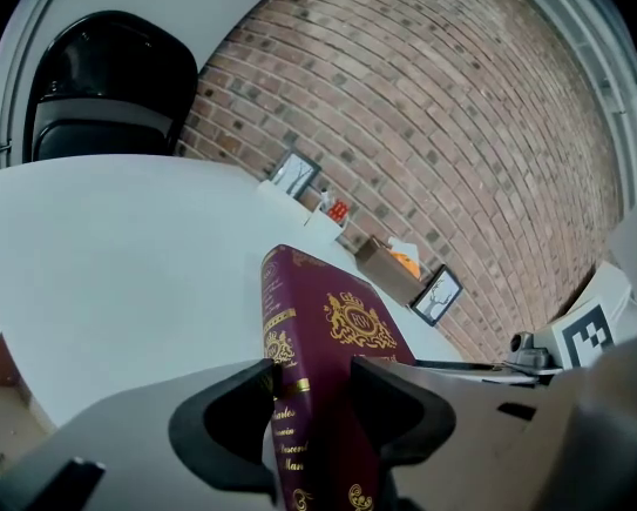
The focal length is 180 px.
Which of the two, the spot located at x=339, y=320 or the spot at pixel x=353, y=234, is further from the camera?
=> spot at pixel x=353, y=234
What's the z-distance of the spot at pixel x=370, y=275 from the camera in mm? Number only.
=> 493
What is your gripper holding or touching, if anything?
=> It is holding a dark red book with gold decoration between its jaws.
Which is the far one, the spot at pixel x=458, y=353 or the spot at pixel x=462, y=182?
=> spot at pixel x=458, y=353
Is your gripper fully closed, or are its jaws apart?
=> Jaws apart, partly open
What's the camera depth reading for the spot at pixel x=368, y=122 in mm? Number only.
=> 463
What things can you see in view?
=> I can see a maroon book with gold decoration, a white table, a black chair, a brick wall, two framed pictures, a brown box, a small white container with red items and a black-and-white marker.
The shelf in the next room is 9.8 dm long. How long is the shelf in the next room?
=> 9.8 dm
